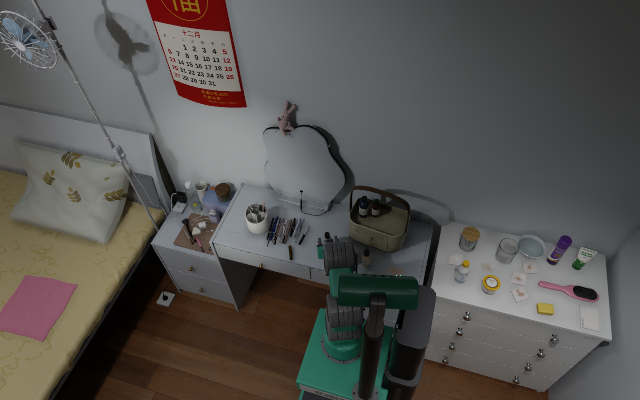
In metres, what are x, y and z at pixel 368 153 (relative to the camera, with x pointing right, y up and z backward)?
(0.208, 0.199, -1.985)

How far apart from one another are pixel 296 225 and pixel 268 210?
0.178 metres

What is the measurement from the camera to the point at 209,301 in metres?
2.825

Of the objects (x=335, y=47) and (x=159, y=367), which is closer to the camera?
(x=335, y=47)

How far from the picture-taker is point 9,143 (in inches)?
104.50

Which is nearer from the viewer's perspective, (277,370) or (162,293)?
(277,370)

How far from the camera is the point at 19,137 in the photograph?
8.515 ft

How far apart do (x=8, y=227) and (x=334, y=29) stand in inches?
85.94

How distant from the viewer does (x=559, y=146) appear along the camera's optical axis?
1.665 m

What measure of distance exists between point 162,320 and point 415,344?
191.8 cm

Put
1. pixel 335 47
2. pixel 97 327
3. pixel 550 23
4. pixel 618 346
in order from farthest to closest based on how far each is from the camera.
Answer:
pixel 97 327 > pixel 618 346 > pixel 335 47 > pixel 550 23

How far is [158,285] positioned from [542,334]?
217.4 cm

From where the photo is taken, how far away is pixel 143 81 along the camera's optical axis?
6.769 feet

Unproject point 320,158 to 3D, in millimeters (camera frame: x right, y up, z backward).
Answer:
(2, 182, -2034)

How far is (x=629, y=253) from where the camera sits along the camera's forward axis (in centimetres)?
186.5

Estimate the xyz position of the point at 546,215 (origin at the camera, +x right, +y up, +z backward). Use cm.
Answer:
(95.4, -6.5, -194.9)

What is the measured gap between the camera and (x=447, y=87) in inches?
63.67

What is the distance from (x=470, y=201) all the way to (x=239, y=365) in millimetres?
1537

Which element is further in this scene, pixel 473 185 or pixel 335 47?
pixel 473 185

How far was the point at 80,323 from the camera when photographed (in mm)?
2209

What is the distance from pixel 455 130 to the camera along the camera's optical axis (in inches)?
68.92

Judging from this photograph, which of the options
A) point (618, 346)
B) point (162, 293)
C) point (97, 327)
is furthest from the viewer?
point (162, 293)

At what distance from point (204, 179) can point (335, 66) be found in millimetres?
1138
